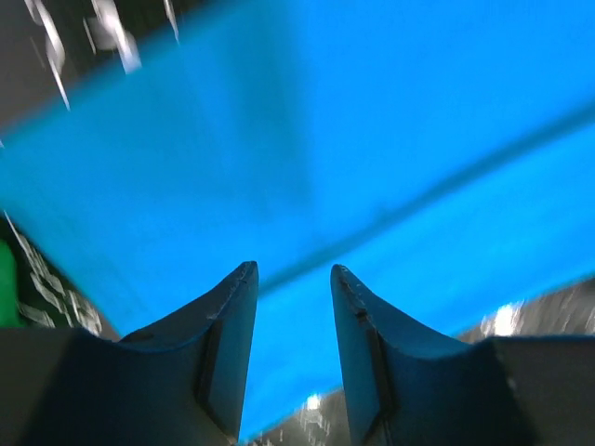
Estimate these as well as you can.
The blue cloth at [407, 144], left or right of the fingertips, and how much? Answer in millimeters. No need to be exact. I'd say 53 millimeters right.
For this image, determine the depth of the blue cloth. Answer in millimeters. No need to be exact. It's 172 millimeters away.
